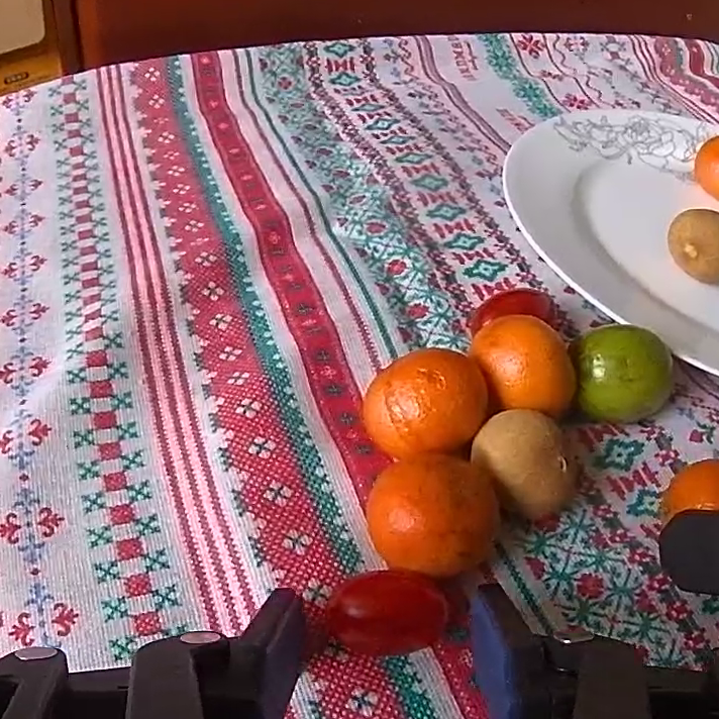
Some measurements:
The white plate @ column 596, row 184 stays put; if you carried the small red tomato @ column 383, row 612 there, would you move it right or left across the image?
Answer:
right
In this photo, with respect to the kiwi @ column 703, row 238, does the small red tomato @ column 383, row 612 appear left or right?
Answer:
left
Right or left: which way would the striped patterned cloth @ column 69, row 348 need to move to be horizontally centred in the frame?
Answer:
right
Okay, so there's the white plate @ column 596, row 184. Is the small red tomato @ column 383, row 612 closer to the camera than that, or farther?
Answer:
closer
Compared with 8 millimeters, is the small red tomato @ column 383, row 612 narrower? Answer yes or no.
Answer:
no
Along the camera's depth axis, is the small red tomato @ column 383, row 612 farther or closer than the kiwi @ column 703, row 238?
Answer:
closer
